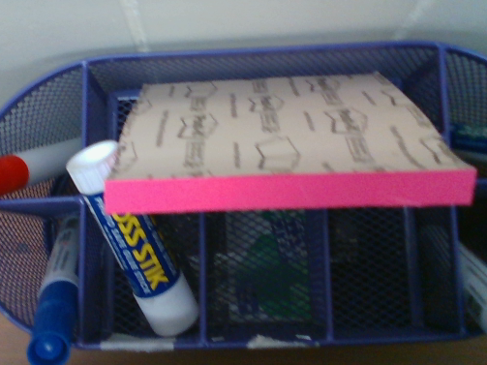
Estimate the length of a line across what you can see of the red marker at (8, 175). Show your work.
True size ≈ 1.5 cm
Edge pixels: (3, 155), (13, 191)
Size in the image = √((13 − 3)² + (191 − 155)²) = 37 px
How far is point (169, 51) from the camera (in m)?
0.22
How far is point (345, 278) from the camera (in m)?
0.26
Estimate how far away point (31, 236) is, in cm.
26.2
